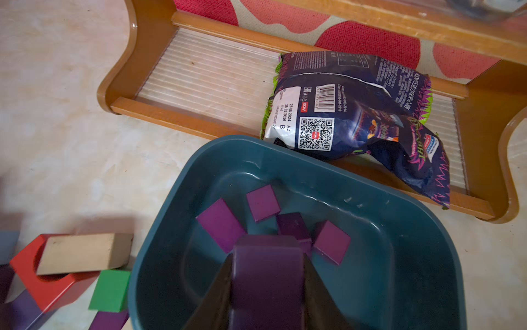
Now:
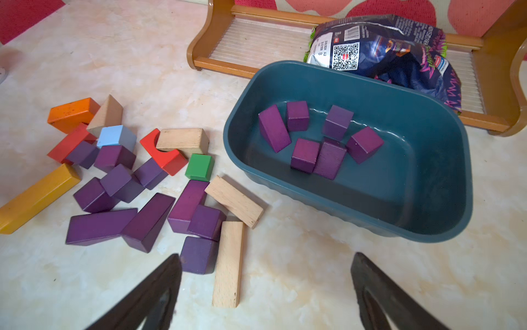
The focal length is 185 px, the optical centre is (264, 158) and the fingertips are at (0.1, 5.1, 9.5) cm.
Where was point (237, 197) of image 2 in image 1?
out of view
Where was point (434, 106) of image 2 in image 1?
[423, 217]
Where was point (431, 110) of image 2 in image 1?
[419, 218]
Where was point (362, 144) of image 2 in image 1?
[332, 254]
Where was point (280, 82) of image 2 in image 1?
[230, 155]
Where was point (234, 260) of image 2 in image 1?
out of view
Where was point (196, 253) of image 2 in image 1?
out of view
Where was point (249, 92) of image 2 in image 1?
[182, 186]
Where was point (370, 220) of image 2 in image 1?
out of view
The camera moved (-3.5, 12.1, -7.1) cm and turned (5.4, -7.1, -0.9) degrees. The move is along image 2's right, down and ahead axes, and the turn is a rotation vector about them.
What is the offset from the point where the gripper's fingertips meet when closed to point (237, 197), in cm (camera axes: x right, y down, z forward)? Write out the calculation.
In image 1: out of view, so can't triangulate
Depth by eye ≈ 22.7 cm
Right of the camera ≈ -3.4 cm
Down from the camera ≈ 4.4 cm
Offset = (right, down, depth) - fingertips = (-3.4, 4.4, 22.7) - (0.1, 5.1, 9.5) = (-3.5, -0.7, 13.2) cm
Is that point where the fingertips would close? no
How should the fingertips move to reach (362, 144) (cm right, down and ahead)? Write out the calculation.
In image 1: (332, 254)
Lens distortion: small
With the camera's turn undone = (332, 254) rotated by (-5.4, 7.1, 0.9) degrees = (363, 285)
Disparity in y = 285 - 144 = 141 px
Pixels from centre = 285 - 158 = 127 px
Depth = (focal length * move down - pixels from centre * move ahead) / disparity = (185 * 12.1 - 127 * (-7.1)) / 141 = (2238.5 - (-901.7)) / 141 = 3140.2 / 141 = 22.3 cm
Right of the camera = (x - centre x) * depth / focal length = (362 - 264) * 22.3 / 185 = 11.8 cm
Down from the camera = (y - centre y) * depth / focal length = (144 - 158) * 22.3 / 185 = -1.7 cm
Offset = (right, down, depth) - fingertips = (11.8, -1.7, 22.3) - (0.1, 5.1, 9.5) = (11.7, -6.8, 12.8) cm
Is that point where the fingertips would close? no
